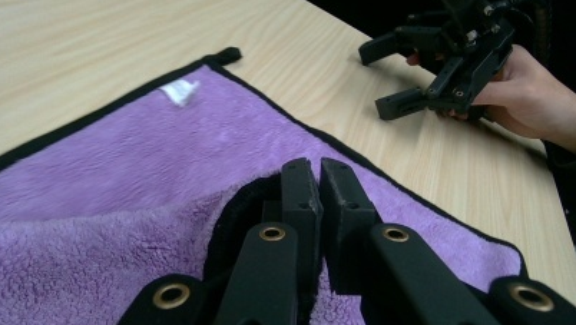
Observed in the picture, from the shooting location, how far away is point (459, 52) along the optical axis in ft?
0.898

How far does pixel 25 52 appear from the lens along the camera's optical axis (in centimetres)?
20.6

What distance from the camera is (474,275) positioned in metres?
0.209

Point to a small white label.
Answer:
(179, 92)

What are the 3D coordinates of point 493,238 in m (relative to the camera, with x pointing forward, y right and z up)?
(0.236, 0.157, -0.058)

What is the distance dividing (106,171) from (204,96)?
0.091 metres

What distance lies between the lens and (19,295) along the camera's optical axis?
12.5cm

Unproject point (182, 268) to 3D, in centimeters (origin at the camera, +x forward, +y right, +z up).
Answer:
(14.1, -4.8, -4.8)

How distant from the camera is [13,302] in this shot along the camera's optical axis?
4.85 inches

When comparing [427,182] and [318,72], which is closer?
[427,182]

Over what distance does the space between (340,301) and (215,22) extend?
27.9 centimetres

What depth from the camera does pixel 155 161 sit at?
0.187 metres

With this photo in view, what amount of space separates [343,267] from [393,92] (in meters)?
0.297

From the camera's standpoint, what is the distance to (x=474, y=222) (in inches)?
9.68

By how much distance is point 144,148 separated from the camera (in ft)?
0.622

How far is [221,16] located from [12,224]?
0.261m

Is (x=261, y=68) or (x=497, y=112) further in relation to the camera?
(x=497, y=112)

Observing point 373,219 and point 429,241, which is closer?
point 373,219
